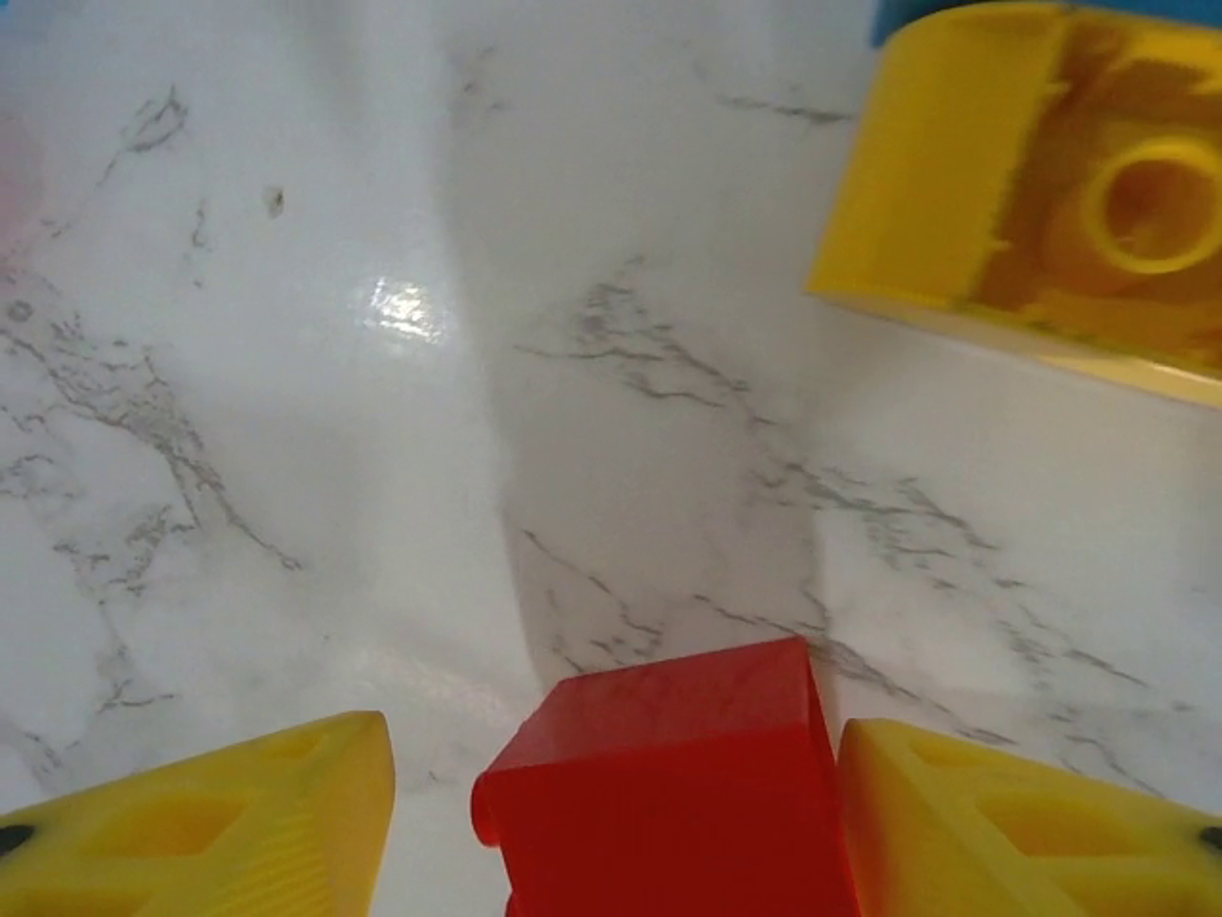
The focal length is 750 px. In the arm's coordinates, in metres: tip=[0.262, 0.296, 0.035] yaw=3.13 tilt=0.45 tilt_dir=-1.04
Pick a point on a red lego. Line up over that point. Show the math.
Red lego: at (669, 765)
Spot straight below the gripper: (615, 754)
Error right in the image ≈ 0.008 m
Error up in the image ≈ 0.003 m
Image right, in the arm's axes = (cos(yaw), sin(yaw)) = (cos(3.13), sin(3.13)) = (-1.000, 0.012)
Image up, in the arm's axes = (-sin(yaw), cos(yaw)) = (-0.012, -1.000)
Move = error right × image right + error up × image up = 0.008 × (-1.000, 0.012) + 0.003 × (-0.012, -1.000) = (-0.008, -0.003) m
New position = tip + move = (0.262, 0.296) + (-0.008, -0.003) = (0.254, 0.293) m
Length of the move = √((-0.008)² + (-0.003)²) = 0.009 m
Already lined up (within 0.02 m)? 0.009 < 0.02, so yes
